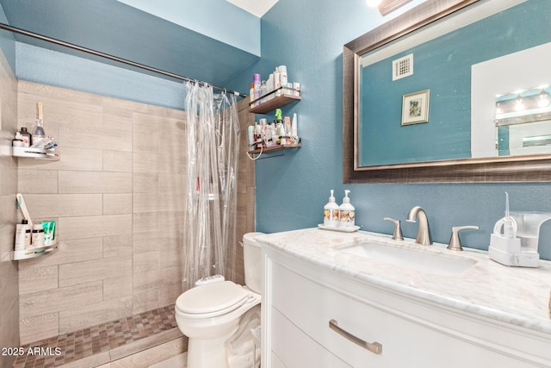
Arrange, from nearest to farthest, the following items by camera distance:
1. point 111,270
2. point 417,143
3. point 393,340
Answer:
point 393,340
point 417,143
point 111,270

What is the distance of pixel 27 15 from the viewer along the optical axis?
5.14 ft

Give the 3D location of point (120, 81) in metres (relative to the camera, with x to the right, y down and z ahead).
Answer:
(-1.40, -0.92, 2.18)

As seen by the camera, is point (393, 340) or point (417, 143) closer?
point (393, 340)

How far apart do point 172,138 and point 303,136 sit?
147 cm

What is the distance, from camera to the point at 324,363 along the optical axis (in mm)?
777

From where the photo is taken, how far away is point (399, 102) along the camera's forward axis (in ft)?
3.73

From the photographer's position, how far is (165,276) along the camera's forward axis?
2336 mm

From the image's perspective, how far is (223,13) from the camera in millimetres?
1855

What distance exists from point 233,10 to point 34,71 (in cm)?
159

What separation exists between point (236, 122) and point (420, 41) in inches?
56.3

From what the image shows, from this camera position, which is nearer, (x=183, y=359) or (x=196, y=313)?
(x=196, y=313)

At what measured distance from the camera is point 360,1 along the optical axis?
127 cm

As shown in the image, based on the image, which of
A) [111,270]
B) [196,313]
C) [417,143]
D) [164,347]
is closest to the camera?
[417,143]

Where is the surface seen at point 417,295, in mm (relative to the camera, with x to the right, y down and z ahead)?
(318, 248, 538)

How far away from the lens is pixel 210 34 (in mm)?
1795

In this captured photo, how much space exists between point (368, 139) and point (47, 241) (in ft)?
7.37

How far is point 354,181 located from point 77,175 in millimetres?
2129

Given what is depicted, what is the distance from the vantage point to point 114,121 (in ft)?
6.95

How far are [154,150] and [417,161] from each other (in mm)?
2188

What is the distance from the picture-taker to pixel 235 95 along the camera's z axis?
2.07m

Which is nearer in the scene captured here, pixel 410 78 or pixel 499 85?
pixel 499 85

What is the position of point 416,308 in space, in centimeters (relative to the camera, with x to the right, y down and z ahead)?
(33, 29, 56)
